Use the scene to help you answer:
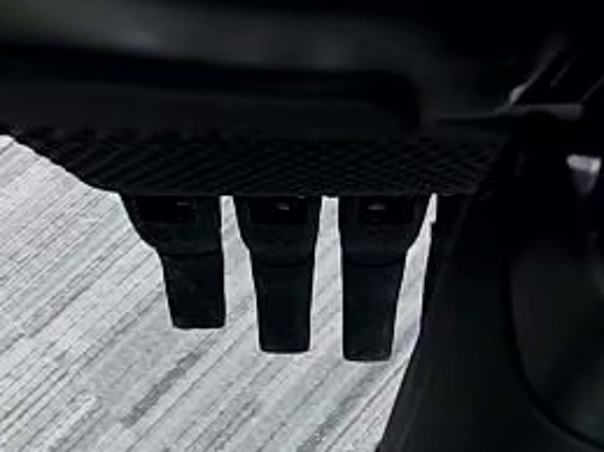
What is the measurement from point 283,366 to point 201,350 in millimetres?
72

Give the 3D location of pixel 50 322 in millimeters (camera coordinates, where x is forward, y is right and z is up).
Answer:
(574, -202, -79)

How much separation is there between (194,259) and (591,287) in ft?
0.362

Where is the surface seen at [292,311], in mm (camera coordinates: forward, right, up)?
(172, -2, -21)

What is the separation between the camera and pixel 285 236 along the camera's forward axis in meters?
0.138

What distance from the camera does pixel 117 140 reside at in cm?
7.2

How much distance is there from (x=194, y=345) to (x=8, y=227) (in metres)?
0.178

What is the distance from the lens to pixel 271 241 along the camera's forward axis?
13.9cm

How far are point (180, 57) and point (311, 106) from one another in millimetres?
11

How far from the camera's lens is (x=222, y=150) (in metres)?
0.077

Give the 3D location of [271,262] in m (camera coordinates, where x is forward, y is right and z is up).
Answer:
(0.150, -0.006, -0.008)

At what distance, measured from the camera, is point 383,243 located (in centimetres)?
13.9

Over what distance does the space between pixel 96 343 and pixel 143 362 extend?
40 mm

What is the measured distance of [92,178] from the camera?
3.52 inches

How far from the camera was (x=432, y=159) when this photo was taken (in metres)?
0.074

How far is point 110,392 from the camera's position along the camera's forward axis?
56.2 cm

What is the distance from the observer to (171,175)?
3.35 inches
